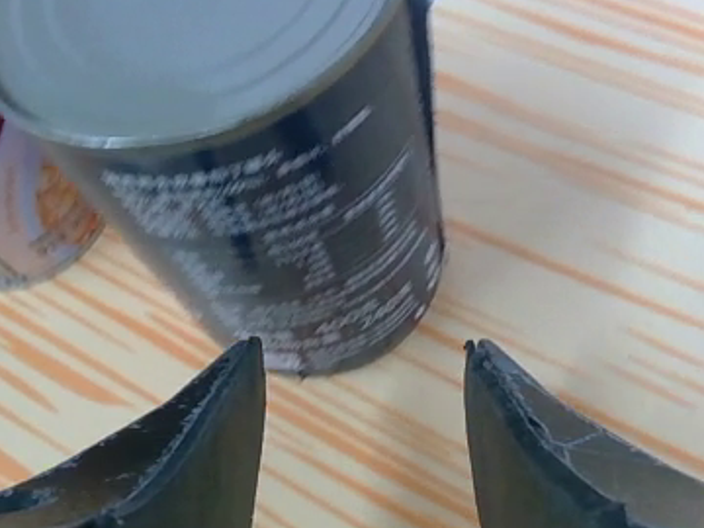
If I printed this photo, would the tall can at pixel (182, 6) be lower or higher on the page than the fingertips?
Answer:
In the photo, the tall can at pixel (182, 6) appears higher than the fingertips.
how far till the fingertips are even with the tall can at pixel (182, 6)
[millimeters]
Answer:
23mm more.
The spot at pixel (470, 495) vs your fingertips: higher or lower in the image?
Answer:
The spot at pixel (470, 495) is lower in the image.
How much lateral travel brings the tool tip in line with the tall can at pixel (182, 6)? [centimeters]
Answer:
Roughly 2.7cm left for the tall can at pixel (182, 6).
